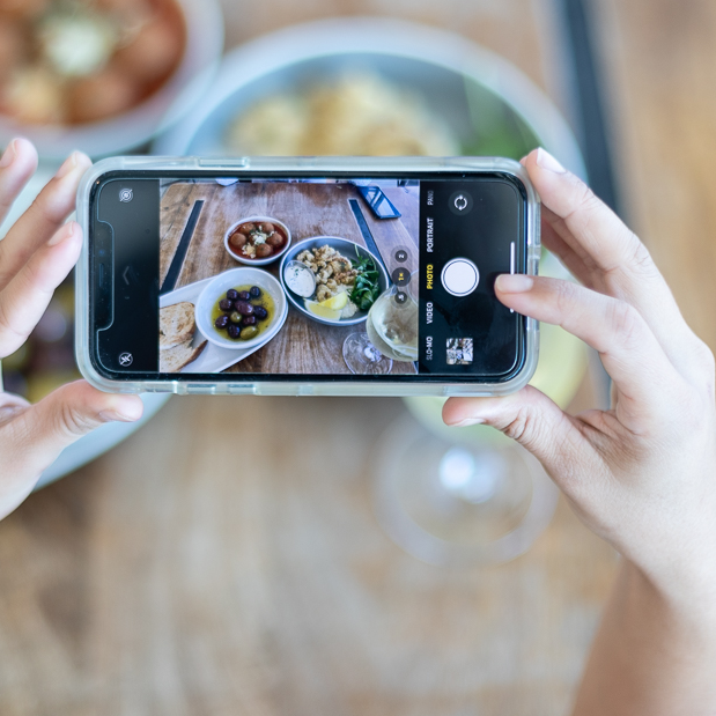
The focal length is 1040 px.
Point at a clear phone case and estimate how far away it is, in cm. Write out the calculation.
Pixel: (318, 171)
Edge pixels: (80, 270), (537, 270)
Apparent size = 537 − 80 = 457 px
True size ≈ 15.2 cm
Distance = focal length × true size / apparent size = 1040 × 15.2 / 457 = 34.6 cm
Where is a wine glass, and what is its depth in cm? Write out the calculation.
Pixel: (470, 472)
Edge pixels: (405, 550), (582, 345)
Apparent size = √((582 − 405)² + (550 − 345)²) = 271 px
True size ≈ 12.2 cm
Distance = focal length × true size / apparent size = 1040 × 12.2 / 271 = 46.8 cm
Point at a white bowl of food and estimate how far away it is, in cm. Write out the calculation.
Pixel: (368, 96)
Edge pixels: (162, 135), (552, 104)
Apparent size = √((552 − 162)² + (135 − 104)²) = 391 px
True size ≈ 18.9 cm
Distance = focal length × true size / apparent size = 1040 × 18.9 / 391 = 50.3 cm
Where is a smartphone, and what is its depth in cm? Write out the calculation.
Pixel: (305, 274)
Edge pixels: (80, 274), (537, 266)
Apparent size = √((537 − 80)² + (274 − 266)²) = 457 px
True size ≈ 15.3 cm
Distance = focal length × true size / apparent size = 1040 × 15.3 / 457 = 34.8 cm
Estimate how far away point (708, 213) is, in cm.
50.5
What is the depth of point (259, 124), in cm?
50.2
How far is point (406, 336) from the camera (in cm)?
35.0
